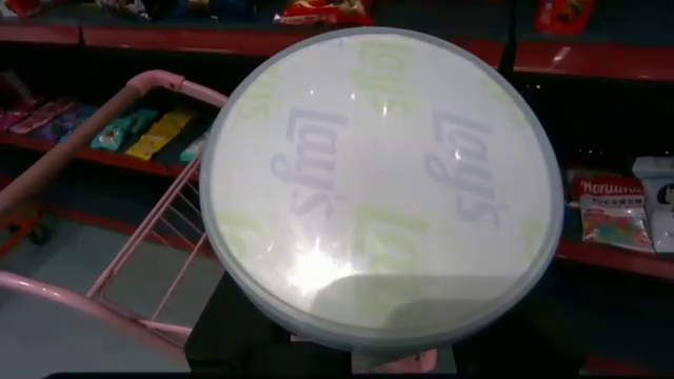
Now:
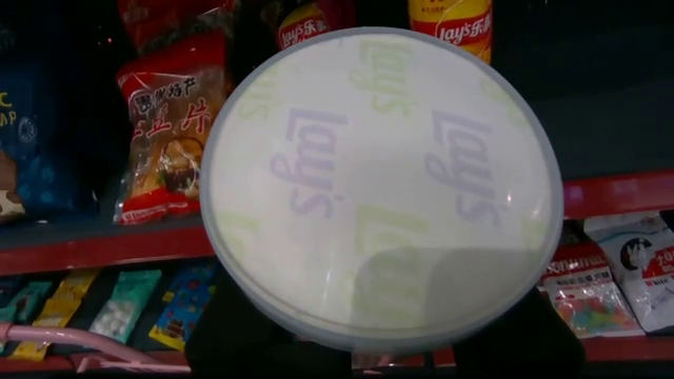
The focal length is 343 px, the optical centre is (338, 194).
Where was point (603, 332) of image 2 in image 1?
[619, 243]
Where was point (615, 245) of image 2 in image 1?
[656, 184]
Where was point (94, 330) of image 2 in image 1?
[192, 148]
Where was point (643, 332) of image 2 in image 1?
[654, 251]
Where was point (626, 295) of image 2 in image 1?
[650, 221]
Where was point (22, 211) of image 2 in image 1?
[207, 2]
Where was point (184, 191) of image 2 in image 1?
[344, 3]
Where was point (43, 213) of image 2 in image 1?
[220, 8]
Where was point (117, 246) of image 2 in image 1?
[275, 39]
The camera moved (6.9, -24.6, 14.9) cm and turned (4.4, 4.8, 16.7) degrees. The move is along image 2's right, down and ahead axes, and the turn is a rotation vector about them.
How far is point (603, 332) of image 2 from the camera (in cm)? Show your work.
Same point in image 1: (619, 243)
Lens distortion: small
Corrected for the turn = (619, 243) rotated by (-4.4, -4.8, -16.7) degrees = (581, 191)
Disparity in y = 191 - 332 = -141 px
Pixels from centre = 191 - 194 = -3 px
Depth = (focal length * move down - pixels from centre * move ahead) / disparity = (343 * (-24.6) - (-3) * 14.9) / (-141) = (-8437.8 - (-44.7)) / (-141) = -8393.1 / (-141) = 59.5 cm
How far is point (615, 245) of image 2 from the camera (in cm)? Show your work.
Same point in image 1: (656, 184)
Lens distortion: small
Corrected for the turn = (656, 184) rotated by (-4.4, -4.8, -16.7) degrees = (593, 130)
Disparity in y = 130 - 245 = -115 px
Pixels from centre = 130 - 194 = -64 px
Depth = (focal length * move down - pixels from centre * move ahead) / disparity = (343 * (-24.6) - (-64) * 14.9) / (-115) = (-8437.8 - (-953.6)) / (-115) = -7484.2 / (-115) = 65.1 cm
